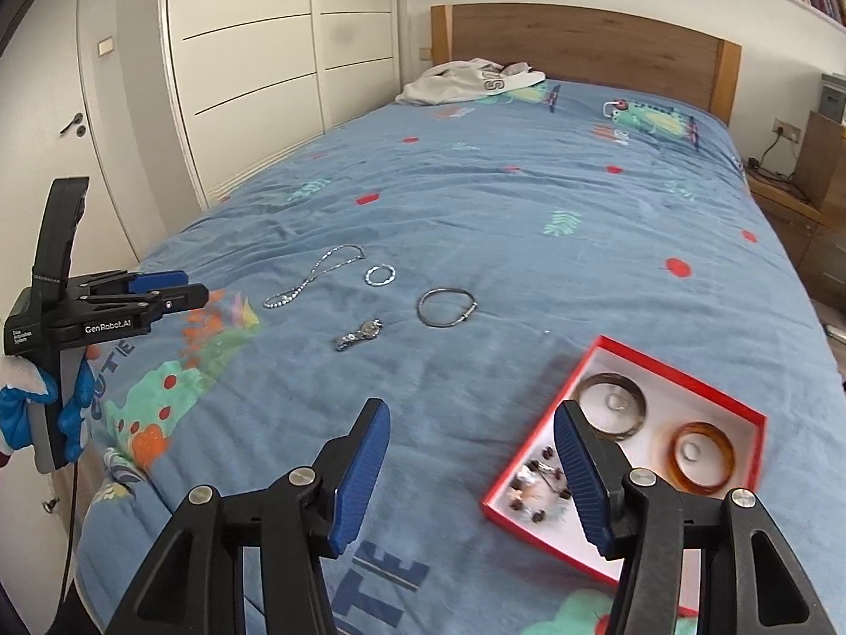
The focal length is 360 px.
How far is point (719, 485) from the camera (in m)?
0.244
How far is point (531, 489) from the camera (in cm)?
27.2
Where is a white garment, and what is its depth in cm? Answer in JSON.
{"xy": [473, 81], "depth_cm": 126.7}
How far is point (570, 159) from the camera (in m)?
0.803
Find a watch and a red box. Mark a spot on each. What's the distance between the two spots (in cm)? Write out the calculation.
Watch: at (360, 335), depth ≈ 40.0 cm
Red box: at (751, 430), depth ≈ 26.5 cm
Gap across the image ≈ 41.5 cm
Depth gap = 40.0 − 26.5 = 13.5 cm
Straight-line distance = √(gap across the image² + depth gap²) = √(41.5² + 13.5²) = 43.6 cm
